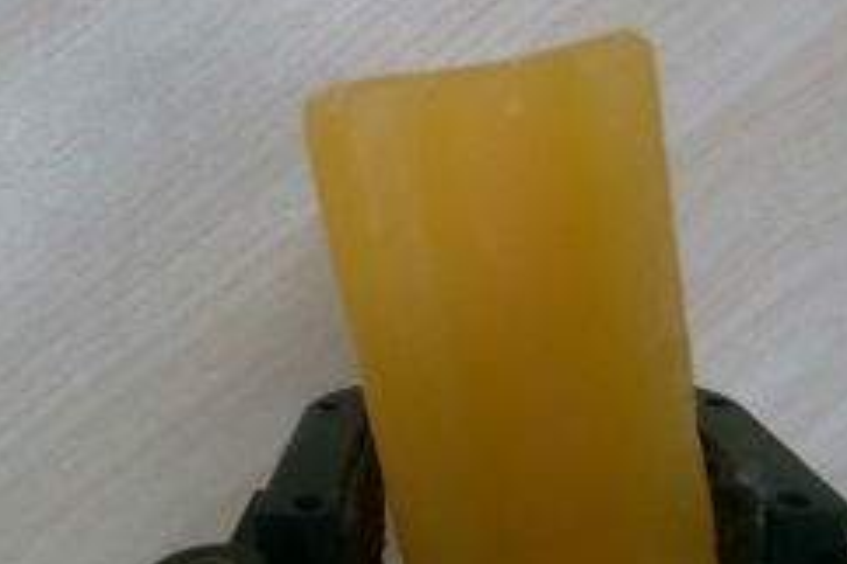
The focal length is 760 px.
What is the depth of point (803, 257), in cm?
14.5
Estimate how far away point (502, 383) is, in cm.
7.2
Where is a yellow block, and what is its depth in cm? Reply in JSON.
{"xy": [488, 166], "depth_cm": 6.7}
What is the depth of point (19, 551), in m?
0.132
